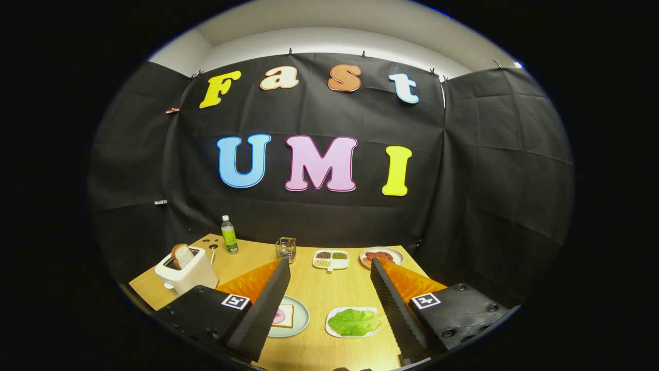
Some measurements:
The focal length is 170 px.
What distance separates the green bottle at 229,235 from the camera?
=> Its depth is about 64 centimetres.
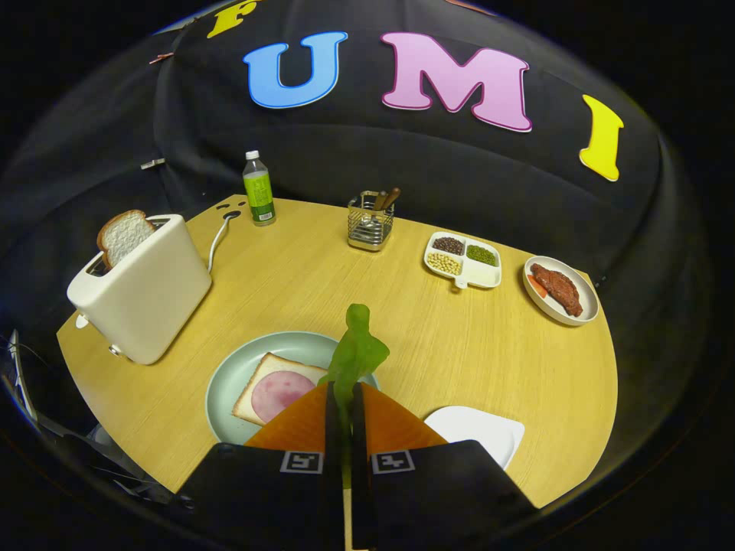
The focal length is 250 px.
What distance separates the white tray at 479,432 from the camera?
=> Its depth is about 22 centimetres.
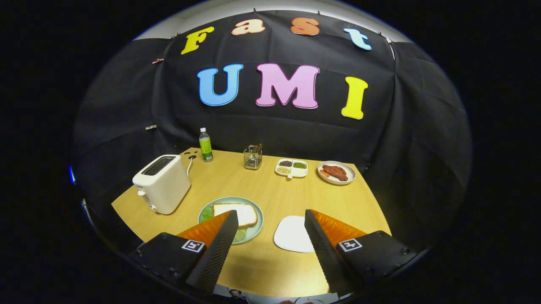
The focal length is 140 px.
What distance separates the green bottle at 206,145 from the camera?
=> Its depth is about 69 centimetres.
